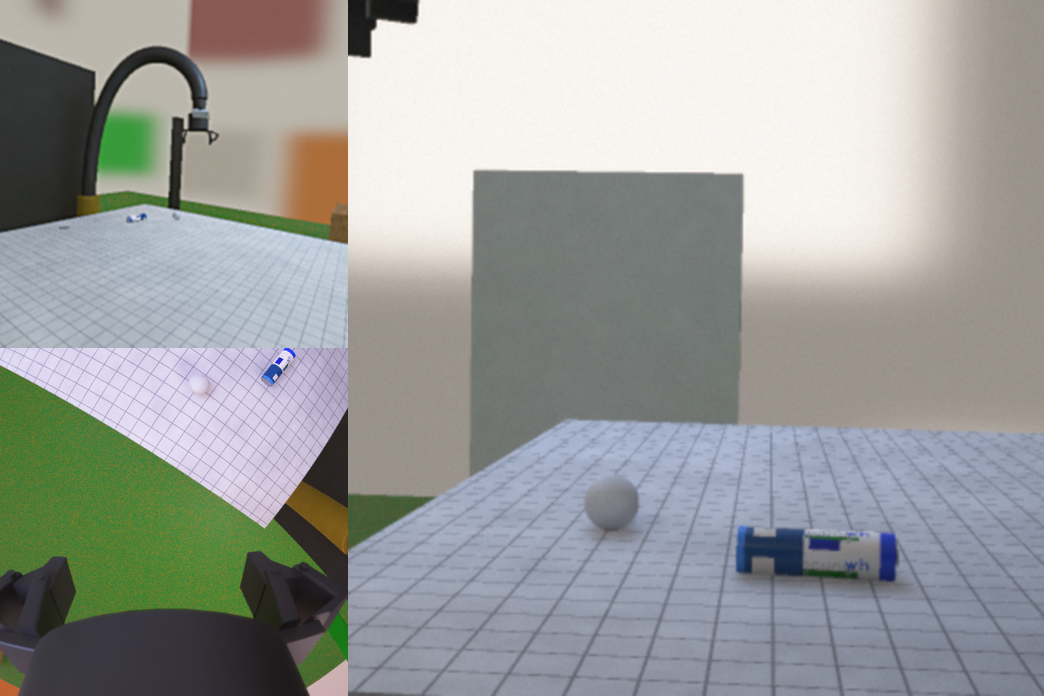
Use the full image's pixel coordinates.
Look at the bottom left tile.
(1) vertical offset, wrist-cam image, gripper line to the battery
(Unit: centimetres)
Solution: 15.1 cm up
(2) left or right for the ball
Solution: Right
(3) Robot, how far forward along the gripper's axis is the battery from your fingertips? (Unit: centimetres)
Solution: 23.2 cm
